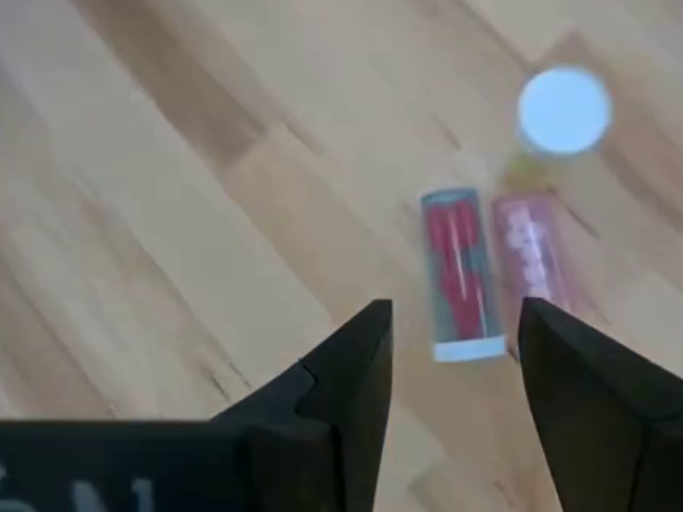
Looking at the image, does the white cap at 565,101 sit to the right of the end effector? Return a boolean.
=> True
how much further forward from the jaw tips to the white cap at 565,101
Measure in inches. Roughly is fine.
=> Counting only the direction the gripper points, the white cap at 565,101 is ahead of the jaw tips by 2 inches.
